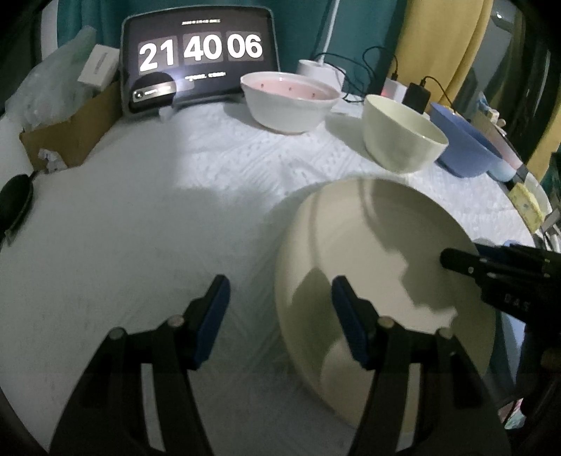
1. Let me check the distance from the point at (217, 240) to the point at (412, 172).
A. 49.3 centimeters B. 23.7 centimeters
B. 23.7 centimeters
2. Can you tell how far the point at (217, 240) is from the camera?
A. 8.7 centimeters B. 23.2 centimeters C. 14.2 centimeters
C. 14.2 centimeters
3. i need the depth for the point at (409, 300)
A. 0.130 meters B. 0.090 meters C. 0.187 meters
A. 0.130 meters
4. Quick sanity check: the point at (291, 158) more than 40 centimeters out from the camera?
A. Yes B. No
B. No
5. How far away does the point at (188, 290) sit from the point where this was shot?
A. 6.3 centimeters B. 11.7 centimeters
B. 11.7 centimeters
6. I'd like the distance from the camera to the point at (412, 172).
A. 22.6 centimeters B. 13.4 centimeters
A. 22.6 centimeters
